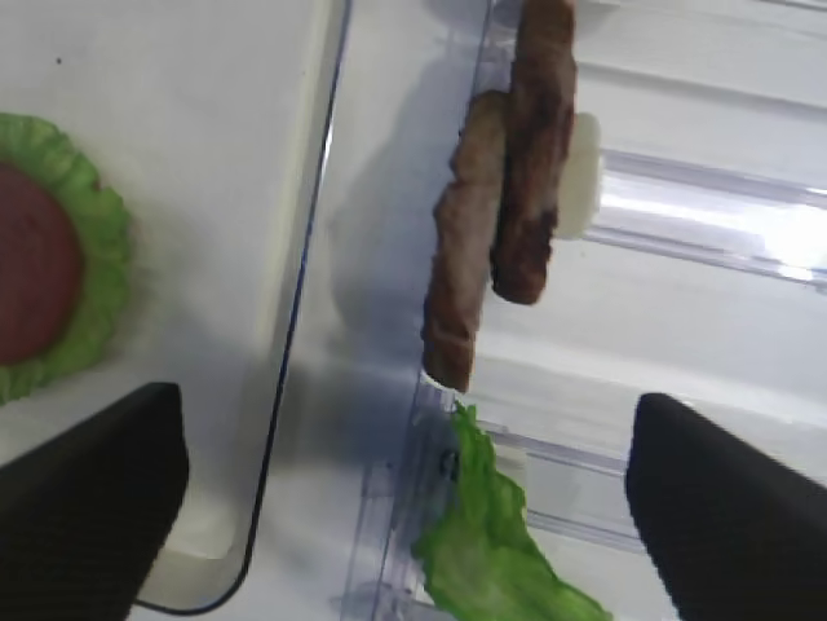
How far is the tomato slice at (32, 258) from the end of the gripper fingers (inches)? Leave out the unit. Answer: 7.5
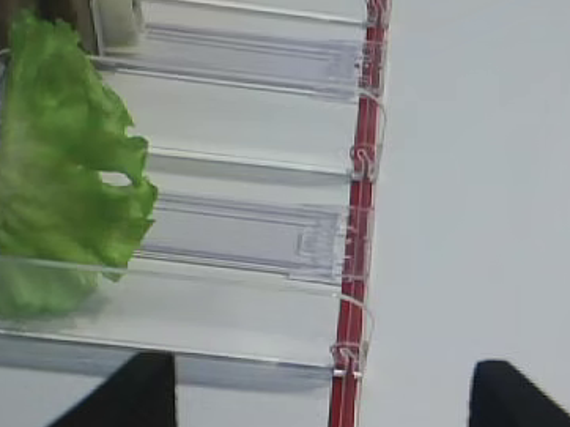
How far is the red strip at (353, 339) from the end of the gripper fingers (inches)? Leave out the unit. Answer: 7.9
